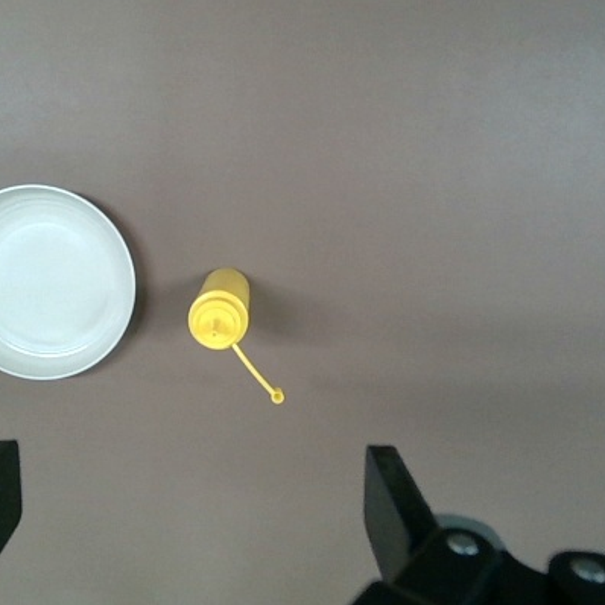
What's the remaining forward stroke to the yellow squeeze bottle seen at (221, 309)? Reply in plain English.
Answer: The forward distance from the fingertips along the gripper's pointing direction to the yellow squeeze bottle seen at (221, 309) is 28.4 cm.
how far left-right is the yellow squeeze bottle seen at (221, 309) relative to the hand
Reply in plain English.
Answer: The lateral shift required before the jaws line up with the yellow squeeze bottle seen at (221, 309) is 0.2 cm to the right.
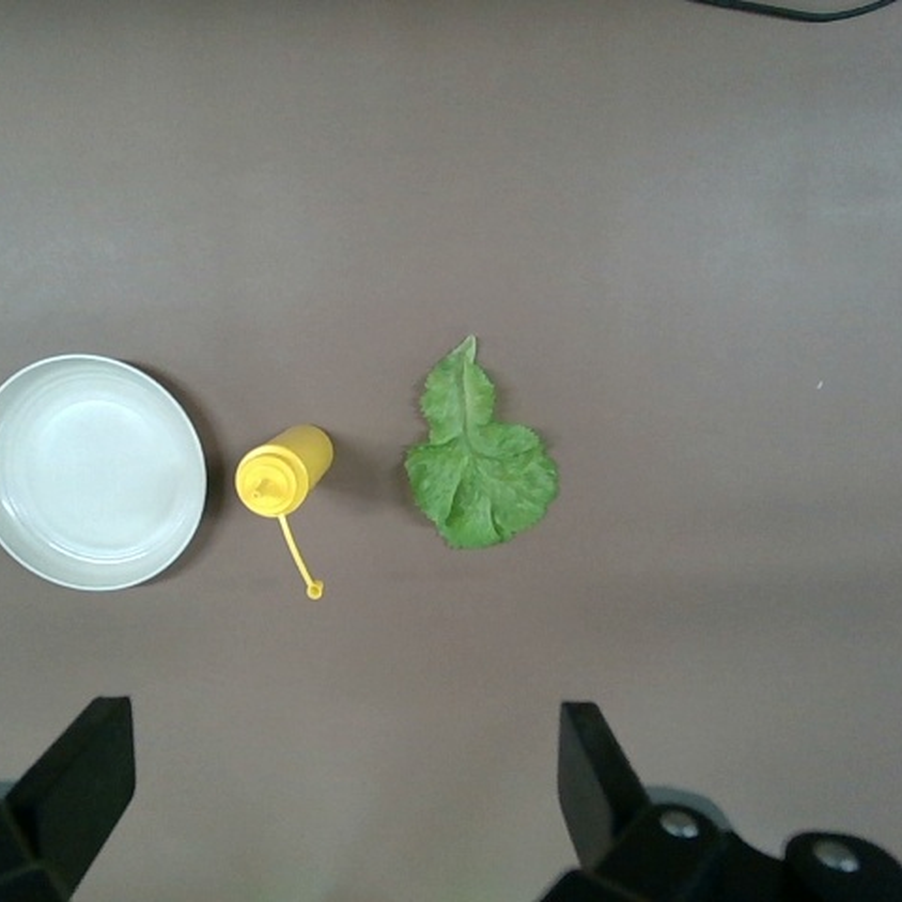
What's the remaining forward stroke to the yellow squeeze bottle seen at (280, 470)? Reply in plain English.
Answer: The forward distance from the fingertips along the gripper's pointing direction to the yellow squeeze bottle seen at (280, 470) is 29.6 cm.
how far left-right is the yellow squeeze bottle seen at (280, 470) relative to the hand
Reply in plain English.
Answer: The lateral shift required before the jaws line up with the yellow squeeze bottle seen at (280, 470) is 6.1 cm to the left.
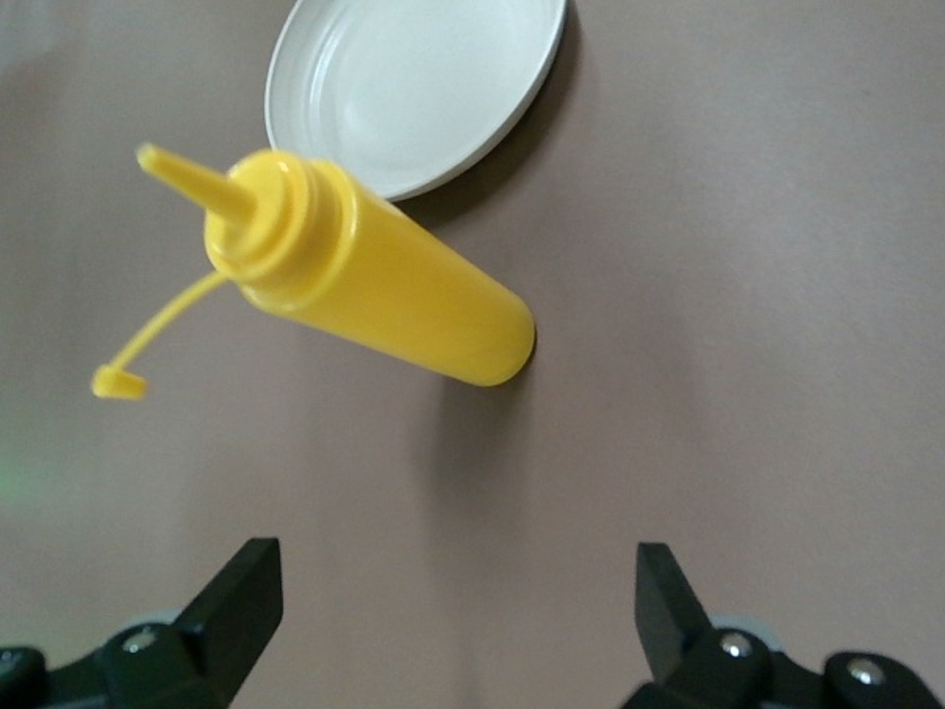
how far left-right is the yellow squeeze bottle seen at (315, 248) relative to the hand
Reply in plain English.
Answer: The lateral shift required before the jaws line up with the yellow squeeze bottle seen at (315, 248) is 3.8 cm to the left.
